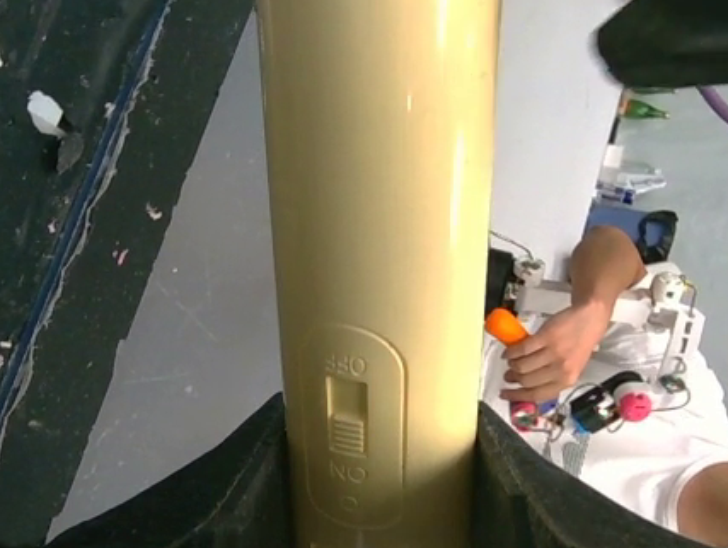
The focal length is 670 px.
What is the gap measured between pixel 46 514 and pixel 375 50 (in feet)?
0.902

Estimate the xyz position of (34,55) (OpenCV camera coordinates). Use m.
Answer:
(-0.110, -0.072, 0.231)

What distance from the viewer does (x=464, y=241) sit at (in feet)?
0.306

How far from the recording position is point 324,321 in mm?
95

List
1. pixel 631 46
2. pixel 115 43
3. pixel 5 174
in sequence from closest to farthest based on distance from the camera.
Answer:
pixel 631 46, pixel 5 174, pixel 115 43

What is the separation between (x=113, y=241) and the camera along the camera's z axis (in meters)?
0.283

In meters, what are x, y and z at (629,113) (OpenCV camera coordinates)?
(1.043, -0.625, 2.621)

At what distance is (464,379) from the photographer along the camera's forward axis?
0.101m

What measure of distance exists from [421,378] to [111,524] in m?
0.045

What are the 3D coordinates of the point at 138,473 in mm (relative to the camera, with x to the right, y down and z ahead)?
(-117, 104, 344)

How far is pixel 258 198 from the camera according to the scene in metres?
0.395

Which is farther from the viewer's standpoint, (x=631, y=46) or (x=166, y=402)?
(x=166, y=402)

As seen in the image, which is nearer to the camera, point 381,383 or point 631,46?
point 381,383

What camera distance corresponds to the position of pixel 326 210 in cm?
8.8

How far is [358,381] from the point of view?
3.78 inches

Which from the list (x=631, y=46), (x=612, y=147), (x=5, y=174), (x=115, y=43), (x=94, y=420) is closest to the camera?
(x=631, y=46)

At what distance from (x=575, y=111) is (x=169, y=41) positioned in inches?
92.60

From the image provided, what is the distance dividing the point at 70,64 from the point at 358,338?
20.1 centimetres

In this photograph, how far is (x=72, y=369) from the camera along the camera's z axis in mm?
276

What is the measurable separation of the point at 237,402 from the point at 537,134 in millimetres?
2220

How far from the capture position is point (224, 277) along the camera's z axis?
0.379 meters

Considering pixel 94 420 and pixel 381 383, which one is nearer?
pixel 381 383

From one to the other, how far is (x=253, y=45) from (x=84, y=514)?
0.797ft
